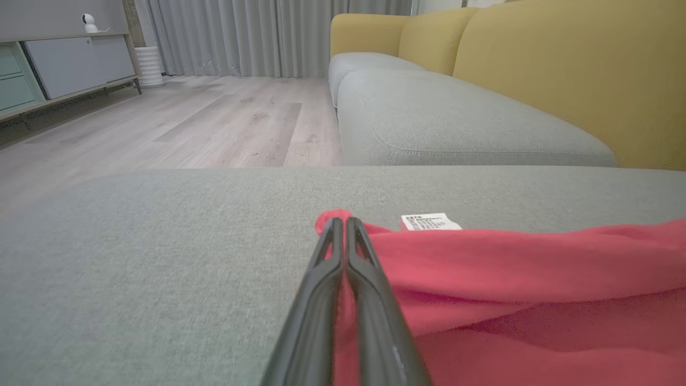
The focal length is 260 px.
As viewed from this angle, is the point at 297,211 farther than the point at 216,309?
Yes

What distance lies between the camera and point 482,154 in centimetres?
50.6

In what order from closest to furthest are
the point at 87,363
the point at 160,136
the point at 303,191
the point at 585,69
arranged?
1. the point at 87,363
2. the point at 303,191
3. the point at 585,69
4. the point at 160,136

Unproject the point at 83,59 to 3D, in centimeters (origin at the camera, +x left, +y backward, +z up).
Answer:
(175.1, -165.6, 98.4)

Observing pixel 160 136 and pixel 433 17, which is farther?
pixel 433 17

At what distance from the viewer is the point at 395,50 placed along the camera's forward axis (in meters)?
2.349

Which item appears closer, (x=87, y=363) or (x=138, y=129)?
(x=87, y=363)

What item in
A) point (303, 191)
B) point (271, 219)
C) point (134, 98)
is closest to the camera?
point (271, 219)

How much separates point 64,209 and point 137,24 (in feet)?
10.381

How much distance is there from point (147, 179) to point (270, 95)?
7.450ft

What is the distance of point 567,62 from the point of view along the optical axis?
71.1 cm

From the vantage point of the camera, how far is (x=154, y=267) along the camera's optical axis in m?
0.178

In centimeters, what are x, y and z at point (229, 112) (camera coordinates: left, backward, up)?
(80.4, -183.4, 65.4)

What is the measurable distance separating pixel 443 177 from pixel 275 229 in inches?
8.09

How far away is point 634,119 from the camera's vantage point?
1.795ft

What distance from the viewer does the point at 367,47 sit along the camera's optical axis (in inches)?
93.05

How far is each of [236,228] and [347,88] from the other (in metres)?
1.062

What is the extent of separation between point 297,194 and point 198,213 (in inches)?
3.56

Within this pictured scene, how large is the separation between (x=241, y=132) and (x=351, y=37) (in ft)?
5.034

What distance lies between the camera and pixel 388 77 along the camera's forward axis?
102.6cm

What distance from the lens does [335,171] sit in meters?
0.323

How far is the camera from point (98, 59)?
1789 millimetres

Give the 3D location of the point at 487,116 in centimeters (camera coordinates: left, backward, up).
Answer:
(-33.4, -59.6, 20.5)
